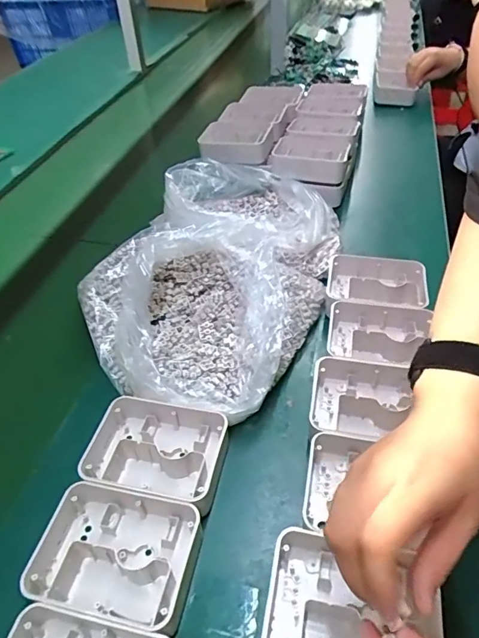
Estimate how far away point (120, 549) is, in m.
0.37
